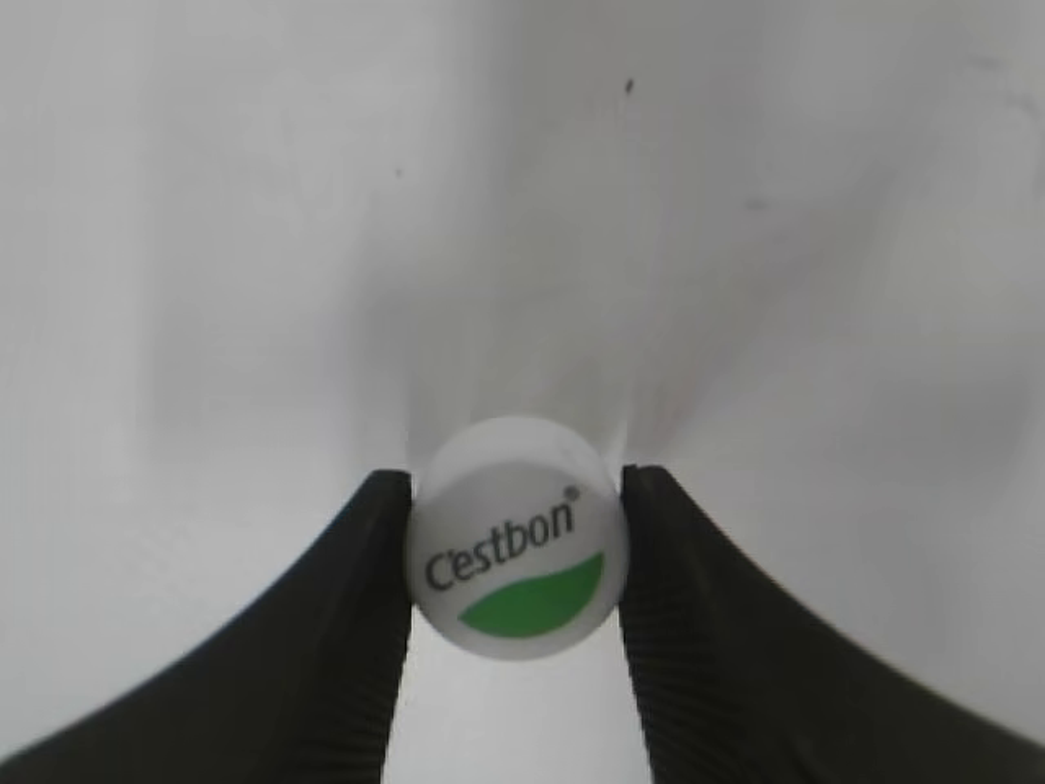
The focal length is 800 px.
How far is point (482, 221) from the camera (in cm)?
12.1
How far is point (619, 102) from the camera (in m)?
0.116
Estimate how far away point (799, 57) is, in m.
0.114
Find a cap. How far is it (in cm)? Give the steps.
Position in the image: (518, 557)
Opposite edges: (409, 538), (626, 538)
Size in pixels = 626 - 409 = 217 px
Actual size ≈ 2.9 cm
Depth = focal length * actual size / size in pixels = 800 * 2.9 / 217 = 10.7 cm
